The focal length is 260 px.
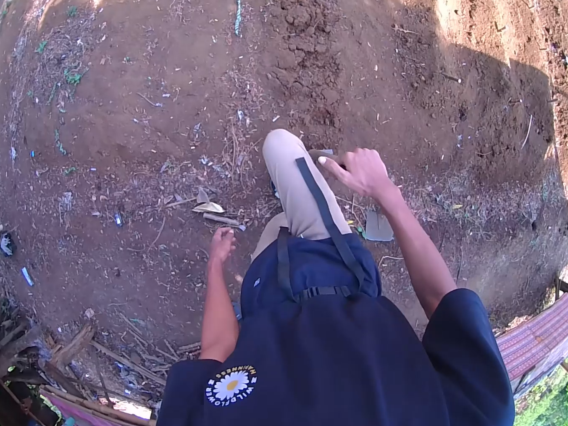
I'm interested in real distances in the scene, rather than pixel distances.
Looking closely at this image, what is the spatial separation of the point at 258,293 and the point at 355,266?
20.0 centimetres

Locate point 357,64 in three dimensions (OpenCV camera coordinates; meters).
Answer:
(0.369, -0.728, 1.085)

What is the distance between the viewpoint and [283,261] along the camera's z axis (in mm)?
521

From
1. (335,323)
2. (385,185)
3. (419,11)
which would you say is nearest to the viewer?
(335,323)

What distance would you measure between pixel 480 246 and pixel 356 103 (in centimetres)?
135.8

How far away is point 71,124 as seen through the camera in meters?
1.119

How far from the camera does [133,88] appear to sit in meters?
1.112

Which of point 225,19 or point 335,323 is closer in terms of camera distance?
point 335,323

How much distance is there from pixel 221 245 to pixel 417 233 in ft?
1.539

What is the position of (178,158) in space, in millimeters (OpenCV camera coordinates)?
(-595, -301, 1342)

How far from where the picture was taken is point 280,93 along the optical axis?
1.175 m

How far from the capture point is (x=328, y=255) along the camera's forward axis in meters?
0.527

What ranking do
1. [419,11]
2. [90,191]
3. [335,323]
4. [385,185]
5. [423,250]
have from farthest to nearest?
[90,191]
[419,11]
[385,185]
[423,250]
[335,323]

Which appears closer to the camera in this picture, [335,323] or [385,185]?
[335,323]

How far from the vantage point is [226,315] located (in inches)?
18.30

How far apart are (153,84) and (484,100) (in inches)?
75.89

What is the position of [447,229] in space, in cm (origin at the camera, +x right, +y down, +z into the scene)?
(106.6, 11.9, 143.3)

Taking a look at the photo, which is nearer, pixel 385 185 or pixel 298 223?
pixel 385 185

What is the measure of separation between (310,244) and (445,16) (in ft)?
5.351

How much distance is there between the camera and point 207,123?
4.154 feet

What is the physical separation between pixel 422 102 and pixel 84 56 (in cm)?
198.2

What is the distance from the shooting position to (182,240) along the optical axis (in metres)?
1.443

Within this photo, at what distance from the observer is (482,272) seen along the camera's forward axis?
1505mm
